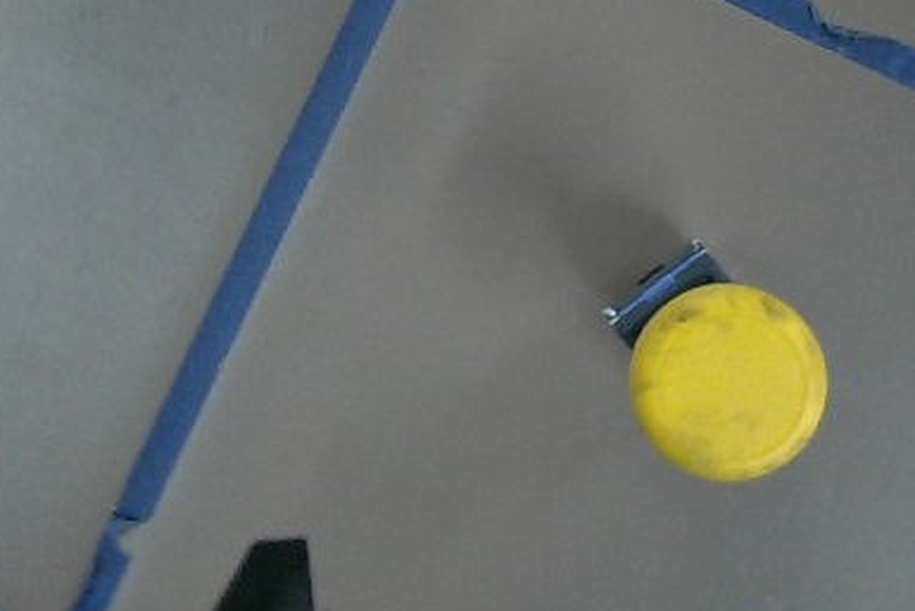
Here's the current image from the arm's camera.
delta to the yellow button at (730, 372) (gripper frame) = 0.021 m to the right / 0.013 m up / 0.054 m forward.
